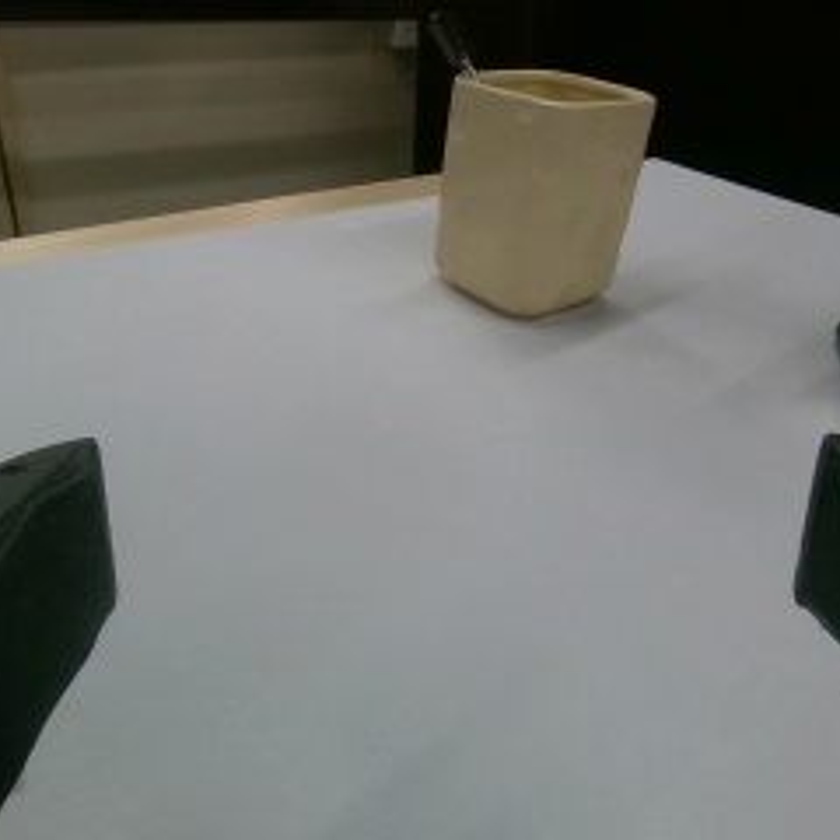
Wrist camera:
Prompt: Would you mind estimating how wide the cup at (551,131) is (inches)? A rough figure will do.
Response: The cup at (551,131): about 4 in.

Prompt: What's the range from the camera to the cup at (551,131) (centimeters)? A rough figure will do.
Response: It's roughly 34 cm from the lens.

